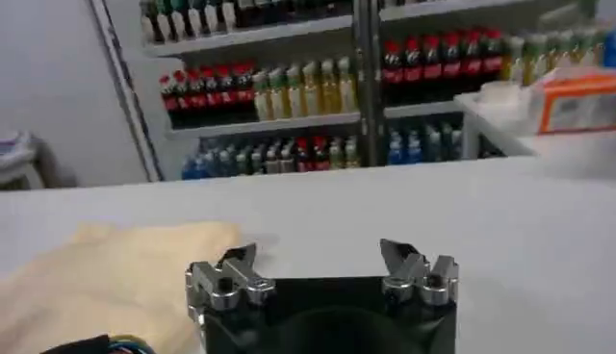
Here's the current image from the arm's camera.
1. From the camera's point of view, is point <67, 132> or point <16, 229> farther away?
point <67, 132>
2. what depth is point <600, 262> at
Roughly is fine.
31 centimetres
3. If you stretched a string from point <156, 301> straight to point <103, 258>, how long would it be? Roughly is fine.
15 centimetres
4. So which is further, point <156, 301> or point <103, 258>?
point <103, 258>
